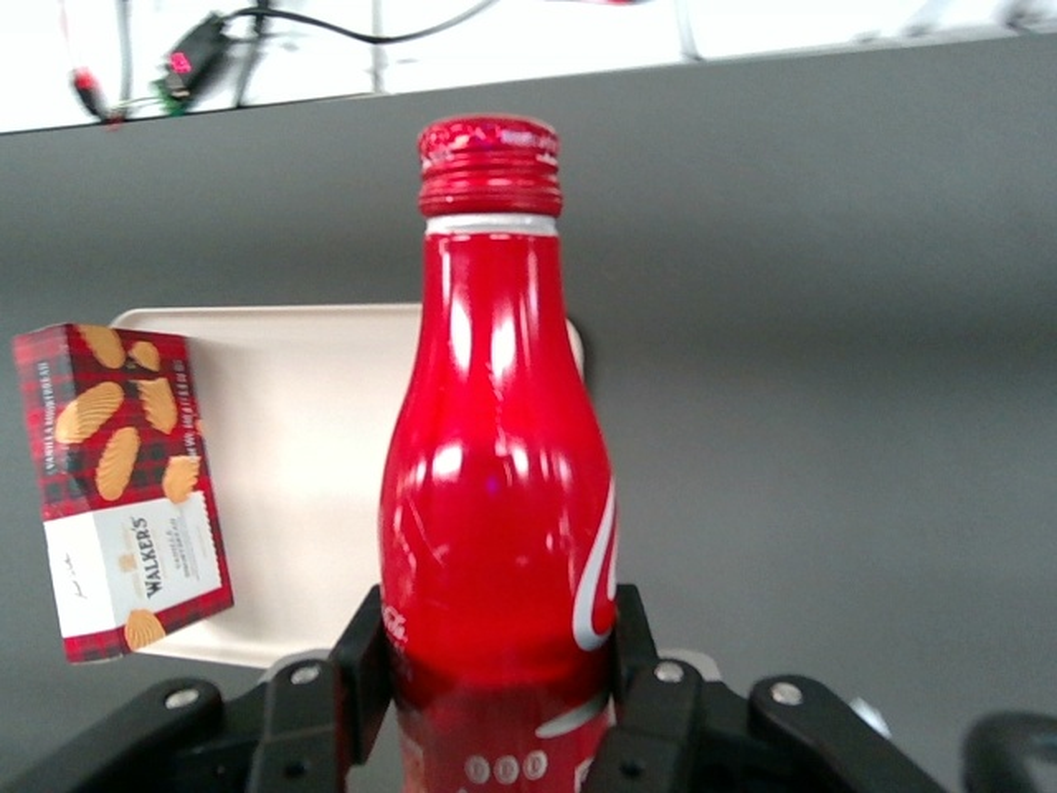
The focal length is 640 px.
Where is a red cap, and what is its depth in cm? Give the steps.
Pixel: (486, 164)
Endpoints: (421, 165), (557, 165)
Size in pixels = 557 - 421 = 136 px
Real size ≈ 2.5 cm
Depth = focal length × real size / size in pixels = 640 × 2.5 / 136 = 11.8 cm
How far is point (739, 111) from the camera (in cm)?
42.7
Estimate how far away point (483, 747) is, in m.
0.12
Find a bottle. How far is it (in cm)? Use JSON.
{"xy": [497, 516], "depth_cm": 11.3}
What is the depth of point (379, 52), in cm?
48.3
